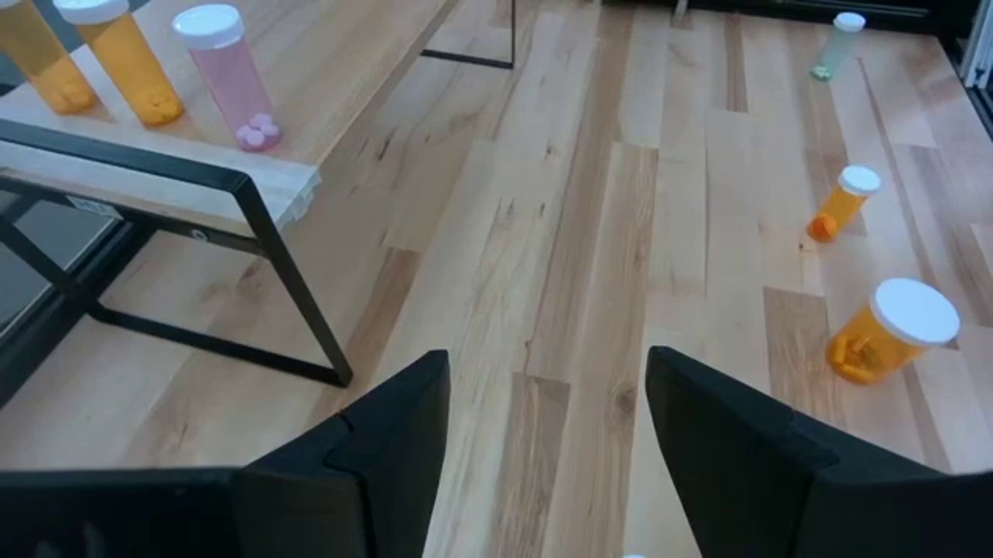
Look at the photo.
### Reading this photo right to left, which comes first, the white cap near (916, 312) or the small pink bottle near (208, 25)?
the white cap

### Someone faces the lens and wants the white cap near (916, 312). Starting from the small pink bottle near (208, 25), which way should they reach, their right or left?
left

